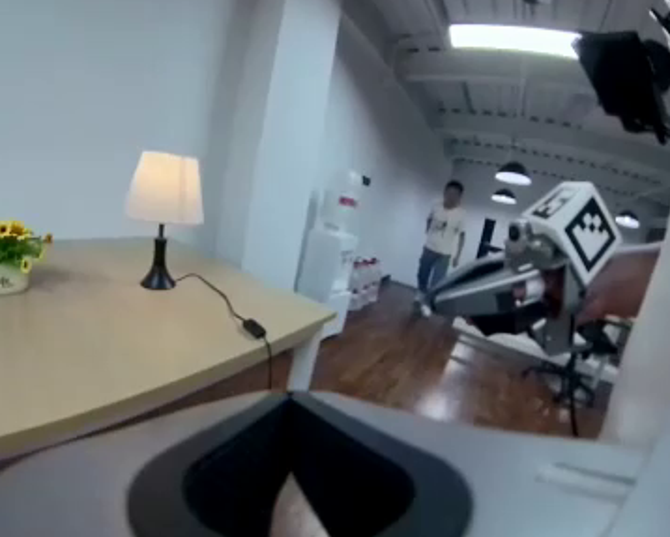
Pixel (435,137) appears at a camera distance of 4.50 metres.
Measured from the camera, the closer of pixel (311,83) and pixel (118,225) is pixel (118,225).
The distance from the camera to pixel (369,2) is 1.93 metres.
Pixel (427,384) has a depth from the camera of 1.80 metres.
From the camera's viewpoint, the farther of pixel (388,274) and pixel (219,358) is pixel (388,274).
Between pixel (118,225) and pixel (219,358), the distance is 0.93 metres.
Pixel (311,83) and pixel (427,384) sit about 1.99 metres from each other.
